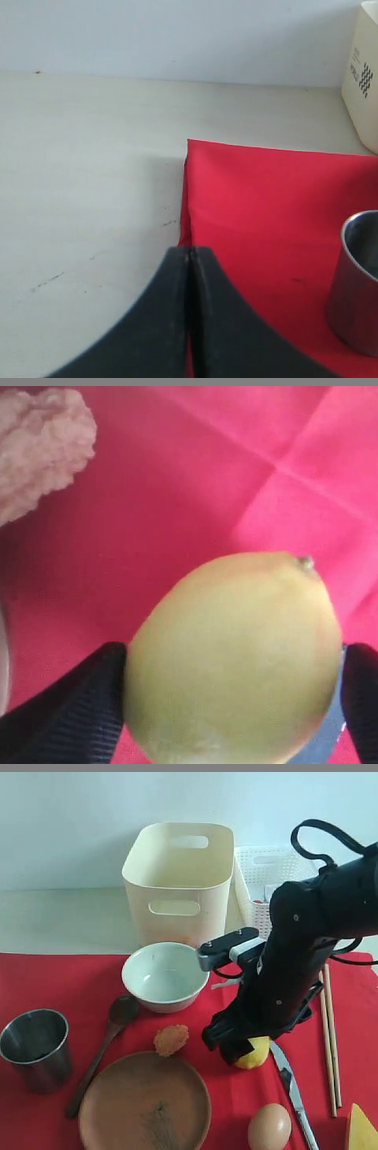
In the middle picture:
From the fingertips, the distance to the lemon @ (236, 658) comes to 26 mm.
